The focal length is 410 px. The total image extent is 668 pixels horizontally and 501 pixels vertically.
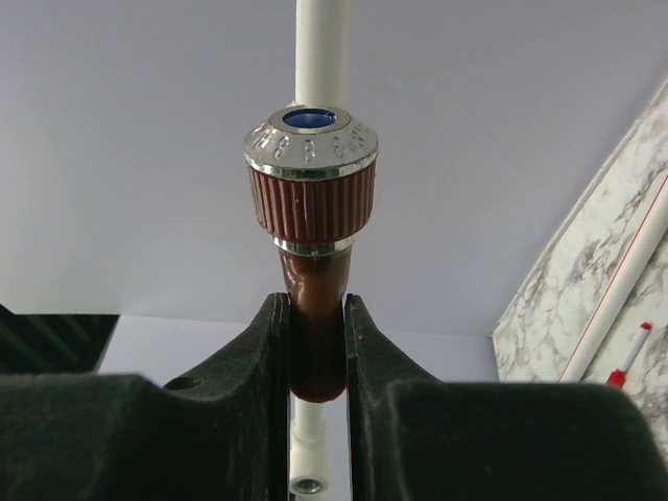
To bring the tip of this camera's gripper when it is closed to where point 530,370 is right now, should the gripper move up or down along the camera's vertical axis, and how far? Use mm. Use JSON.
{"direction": "down", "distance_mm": 197}

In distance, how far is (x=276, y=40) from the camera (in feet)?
1.522

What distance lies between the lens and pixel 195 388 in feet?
0.229

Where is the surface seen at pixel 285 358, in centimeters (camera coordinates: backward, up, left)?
(-12.1, -3.1, 1.5)

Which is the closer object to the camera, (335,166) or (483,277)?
(335,166)

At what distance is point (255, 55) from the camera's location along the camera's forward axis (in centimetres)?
47.8

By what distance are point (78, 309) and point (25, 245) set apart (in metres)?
0.260

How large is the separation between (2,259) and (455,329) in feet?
3.331

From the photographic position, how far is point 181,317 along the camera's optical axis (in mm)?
1012

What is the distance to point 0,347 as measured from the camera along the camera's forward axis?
8.174 feet

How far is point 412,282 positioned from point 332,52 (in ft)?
2.329

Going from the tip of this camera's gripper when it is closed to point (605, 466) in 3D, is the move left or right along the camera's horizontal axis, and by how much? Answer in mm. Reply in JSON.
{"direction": "right", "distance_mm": 25}

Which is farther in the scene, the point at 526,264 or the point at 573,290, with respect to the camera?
the point at 526,264

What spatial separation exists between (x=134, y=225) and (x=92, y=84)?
286mm

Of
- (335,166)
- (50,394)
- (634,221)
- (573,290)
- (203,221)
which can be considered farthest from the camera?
(203,221)

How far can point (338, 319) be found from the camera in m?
0.132

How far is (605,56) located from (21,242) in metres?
1.009

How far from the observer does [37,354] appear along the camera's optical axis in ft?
8.991

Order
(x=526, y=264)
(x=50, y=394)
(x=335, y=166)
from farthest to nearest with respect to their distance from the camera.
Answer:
(x=526, y=264) > (x=335, y=166) > (x=50, y=394)

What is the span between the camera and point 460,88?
0.509 metres

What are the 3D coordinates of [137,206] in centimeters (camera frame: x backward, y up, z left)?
(-69.5, 8.1, 34.2)

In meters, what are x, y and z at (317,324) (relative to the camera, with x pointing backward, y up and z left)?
(-0.128, -0.022, 0.006)

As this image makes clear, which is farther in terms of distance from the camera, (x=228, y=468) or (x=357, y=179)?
(x=357, y=179)

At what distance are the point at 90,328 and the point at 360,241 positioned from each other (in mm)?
3131

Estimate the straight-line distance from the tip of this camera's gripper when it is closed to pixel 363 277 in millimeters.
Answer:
713

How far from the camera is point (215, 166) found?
61.7 cm

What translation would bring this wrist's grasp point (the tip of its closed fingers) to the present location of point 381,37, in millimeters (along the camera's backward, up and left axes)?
(-317, 268, -57)
